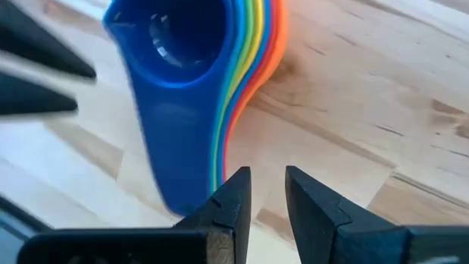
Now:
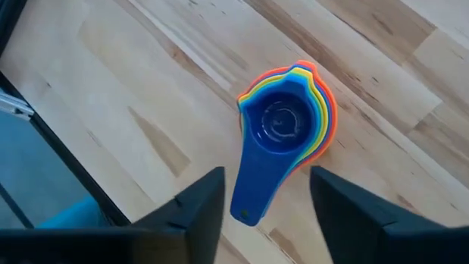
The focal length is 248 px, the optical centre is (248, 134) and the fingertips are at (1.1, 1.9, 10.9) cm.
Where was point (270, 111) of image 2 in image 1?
[159, 14]
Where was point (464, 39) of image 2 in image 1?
out of view
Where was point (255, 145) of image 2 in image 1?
[148, 81]
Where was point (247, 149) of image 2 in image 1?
[140, 95]
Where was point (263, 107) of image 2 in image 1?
[144, 10]
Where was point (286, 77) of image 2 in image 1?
out of view
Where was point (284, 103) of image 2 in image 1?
out of view
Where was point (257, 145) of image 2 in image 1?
[149, 80]
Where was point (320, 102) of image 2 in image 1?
out of view
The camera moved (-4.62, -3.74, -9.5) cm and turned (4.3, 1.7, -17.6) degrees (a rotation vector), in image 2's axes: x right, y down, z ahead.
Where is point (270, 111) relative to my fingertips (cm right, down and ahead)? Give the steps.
Same point in image 1: (159, 14)
Lens distortion: small
With the camera's turn undone = (159, 14) rotated by (-4.3, -1.7, 17.6) degrees = (191, 14)
Shift in y = 14 - 111 = -97 px
Pixels from centre = 14 - 134 = -120 px
Depth = (focal length × move down - pixels from centre × move ahead) / shift = (248 × (-3.74) - (-120) × (-9.5)) / (-97) = (-927.52 - 1140) / (-97) = -2067.52 / (-97) = 21.3 cm
Right of the camera = (x - centre x) × depth / focal length = (270 - 248) × 21.3 / 248 = 1.9 cm
Down from the camera = (y - centre y) × depth / focal length = (111 - 134) × 21.3 / 248 = -2.0 cm
Offset = (right, down, depth) - fingertips = (1.9, -2.0, 21.3) - (1.1, 1.9, 10.9) = (0.8, -3.9, 10.4) cm
Between the fingers? no
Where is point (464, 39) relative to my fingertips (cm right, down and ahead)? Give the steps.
Same point in image 1: out of view, so can't triangulate
Estimated depth ≈ 21.8 cm
Right of the camera ≈ 19.2 cm
Down from the camera ≈ -8.5 cm
Offset = (right, down, depth) - fingertips = (19.2, -8.5, 21.8) - (1.1, 1.9, 10.9) = (18.1, -10.4, 10.9) cm
Between the fingers? no
